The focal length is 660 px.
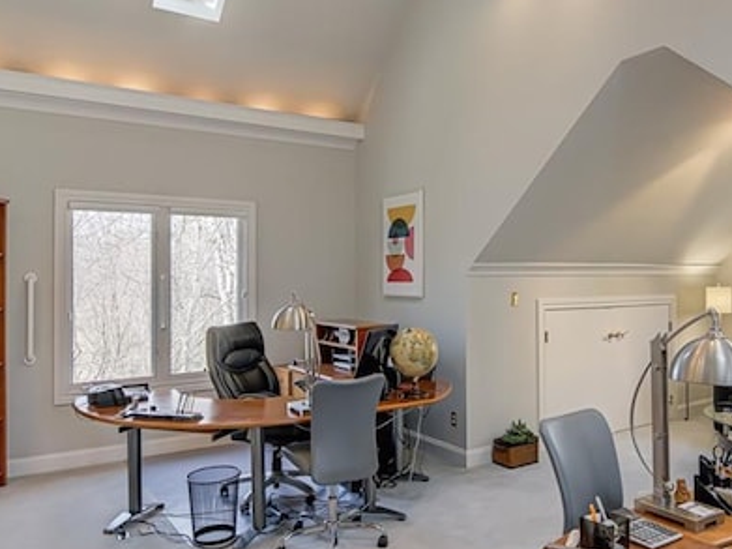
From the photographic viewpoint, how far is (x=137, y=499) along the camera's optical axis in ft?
13.8

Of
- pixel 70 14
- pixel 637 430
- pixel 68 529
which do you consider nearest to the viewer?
pixel 68 529

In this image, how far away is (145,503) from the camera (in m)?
4.52

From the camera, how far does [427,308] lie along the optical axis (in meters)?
5.49

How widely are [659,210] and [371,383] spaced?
312cm

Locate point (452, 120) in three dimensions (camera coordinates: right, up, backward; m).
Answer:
(0.69, 1.23, -5.16)

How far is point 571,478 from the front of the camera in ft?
7.26

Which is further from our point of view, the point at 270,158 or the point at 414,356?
the point at 270,158

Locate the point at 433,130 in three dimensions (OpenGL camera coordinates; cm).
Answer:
(57, 120, -539)

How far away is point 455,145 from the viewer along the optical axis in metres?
5.12

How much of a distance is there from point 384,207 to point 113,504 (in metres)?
3.17

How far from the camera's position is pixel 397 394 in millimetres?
4409

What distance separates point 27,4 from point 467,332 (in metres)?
3.95

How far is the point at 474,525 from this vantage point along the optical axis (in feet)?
12.8

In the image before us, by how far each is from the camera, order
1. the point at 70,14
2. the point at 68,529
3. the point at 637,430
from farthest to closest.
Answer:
the point at 637,430, the point at 70,14, the point at 68,529

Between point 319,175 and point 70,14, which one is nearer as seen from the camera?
point 70,14

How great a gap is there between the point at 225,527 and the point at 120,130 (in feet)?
10.7

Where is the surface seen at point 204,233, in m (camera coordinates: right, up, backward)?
(-1.37, 0.36, -5.90)

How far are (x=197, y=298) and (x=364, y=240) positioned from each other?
64.1 inches

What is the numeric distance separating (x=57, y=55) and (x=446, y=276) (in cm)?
342

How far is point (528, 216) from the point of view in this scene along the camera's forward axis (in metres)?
4.67

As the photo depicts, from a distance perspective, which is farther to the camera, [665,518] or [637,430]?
[637,430]

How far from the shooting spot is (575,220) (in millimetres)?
4906
